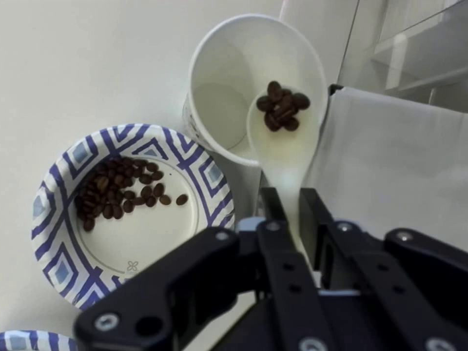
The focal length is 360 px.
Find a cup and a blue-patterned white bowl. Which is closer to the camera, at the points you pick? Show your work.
Cup: pixel (252, 52), depth ≈ 24.8 cm
Blue-patterned white bowl: pixel (90, 261), depth ≈ 28.8 cm
Comparison: 24.8 < 28.8
Closer: cup
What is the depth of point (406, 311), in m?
0.08
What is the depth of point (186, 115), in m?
0.26
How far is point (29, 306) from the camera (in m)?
0.28
